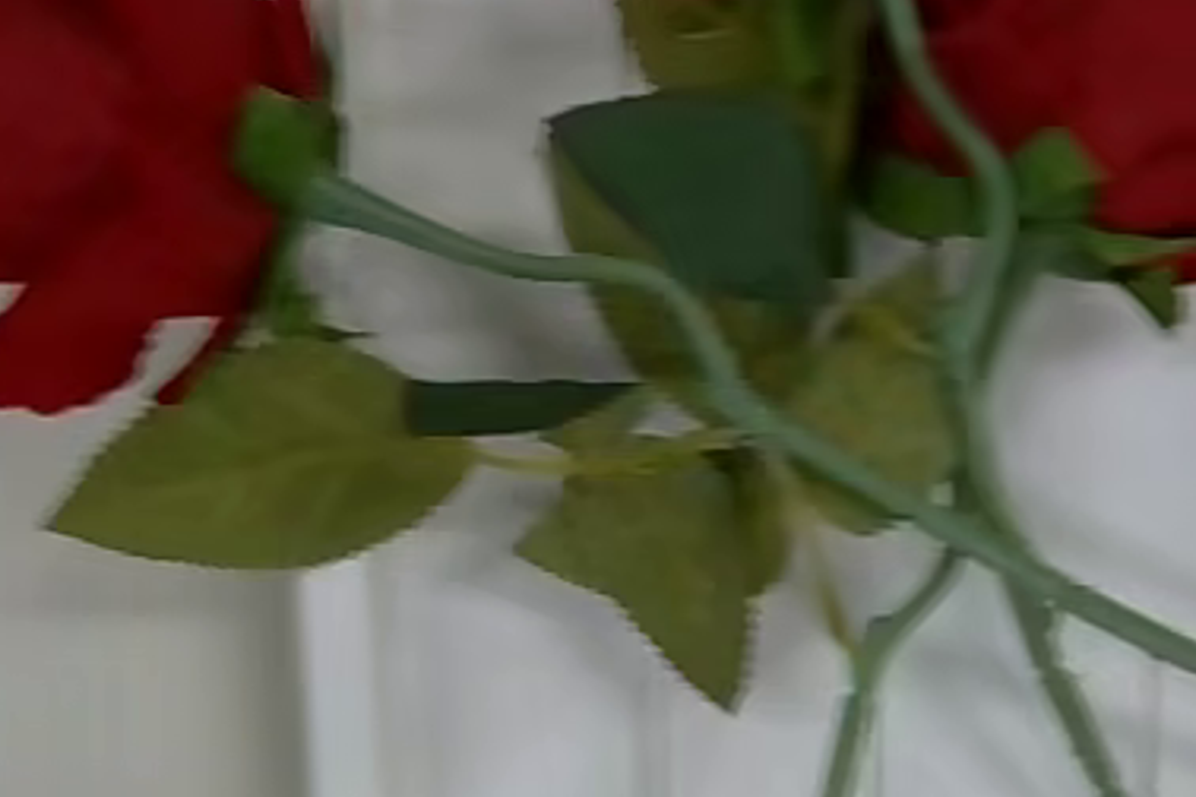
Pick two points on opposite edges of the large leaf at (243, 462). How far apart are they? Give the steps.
Real size ~ 3.8 cm
Edges: (193, 389), (312, 564)
Size in the image = sqrt((312 - 193)**2 + (564 - 389)**2) = 212 px
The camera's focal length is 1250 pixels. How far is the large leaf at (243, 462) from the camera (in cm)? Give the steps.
Depth = focal length * real size / size in the image = 1250 * 3.8 / 212 = 22.4 cm
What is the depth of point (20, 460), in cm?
27.7
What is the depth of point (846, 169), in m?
0.227
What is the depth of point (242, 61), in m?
0.172
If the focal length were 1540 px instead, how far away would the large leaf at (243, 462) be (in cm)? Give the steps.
Depth = focal length * real size / size in the image = 1540 * 3.8 / 212 = 27.6 cm
